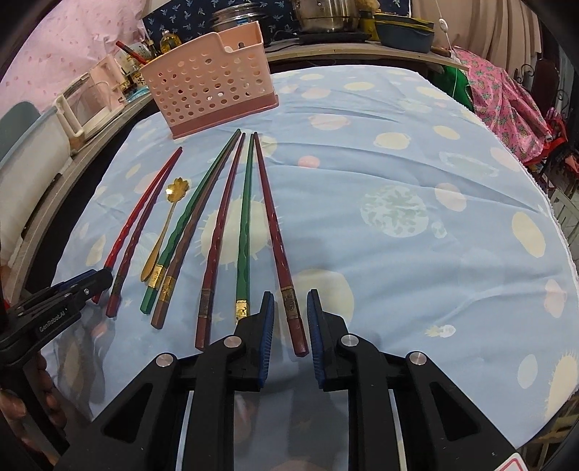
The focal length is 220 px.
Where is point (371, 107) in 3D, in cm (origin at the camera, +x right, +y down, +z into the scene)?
(10.7, -18.1, 24.5)

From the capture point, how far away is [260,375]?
0.065 metres

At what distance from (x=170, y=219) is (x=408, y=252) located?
0.201m

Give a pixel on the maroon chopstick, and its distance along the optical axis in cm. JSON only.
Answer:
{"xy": [275, 221], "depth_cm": 16.3}

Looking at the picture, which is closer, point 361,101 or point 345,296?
point 345,296

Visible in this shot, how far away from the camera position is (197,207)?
0.616ft

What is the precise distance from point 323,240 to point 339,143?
0.384ft

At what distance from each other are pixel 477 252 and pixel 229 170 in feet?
0.762

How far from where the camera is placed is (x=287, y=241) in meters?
0.153

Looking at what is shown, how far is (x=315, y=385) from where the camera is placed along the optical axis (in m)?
0.100

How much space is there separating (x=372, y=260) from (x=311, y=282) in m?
0.041

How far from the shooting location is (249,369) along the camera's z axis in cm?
6.7

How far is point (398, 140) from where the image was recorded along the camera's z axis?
19.6cm

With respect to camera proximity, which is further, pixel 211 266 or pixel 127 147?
pixel 127 147

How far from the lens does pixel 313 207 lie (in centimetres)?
16.5

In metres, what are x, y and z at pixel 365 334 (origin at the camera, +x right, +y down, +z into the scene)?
(0.040, 0.049, 0.110)

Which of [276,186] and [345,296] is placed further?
[276,186]

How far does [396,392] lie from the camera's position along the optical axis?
2.49 inches
